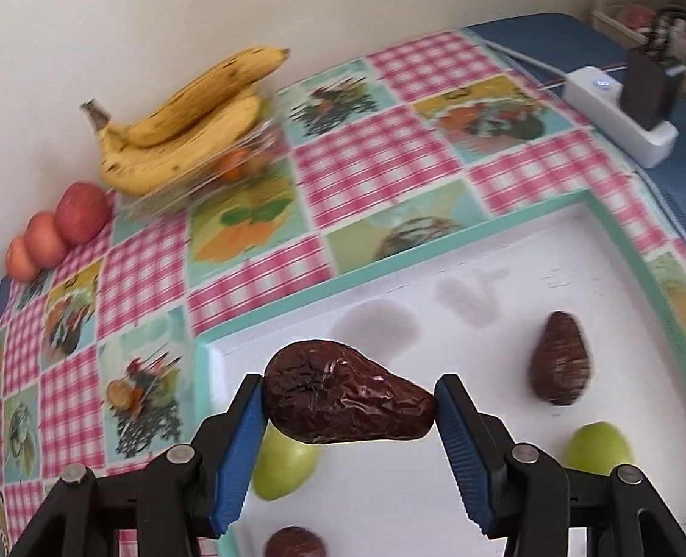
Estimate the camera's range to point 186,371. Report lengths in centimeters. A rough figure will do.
approx. 27 centimeters

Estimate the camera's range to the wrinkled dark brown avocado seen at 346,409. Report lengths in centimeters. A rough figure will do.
approx. 10 centimeters

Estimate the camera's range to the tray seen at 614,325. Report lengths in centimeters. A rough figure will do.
approx. 19 centimeters

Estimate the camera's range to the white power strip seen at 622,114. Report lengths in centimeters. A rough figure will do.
approx. 23 centimeters

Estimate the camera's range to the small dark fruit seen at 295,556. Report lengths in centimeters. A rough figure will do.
approx. 15 centimeters

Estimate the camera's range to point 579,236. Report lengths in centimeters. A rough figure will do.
approx. 22 centimeters

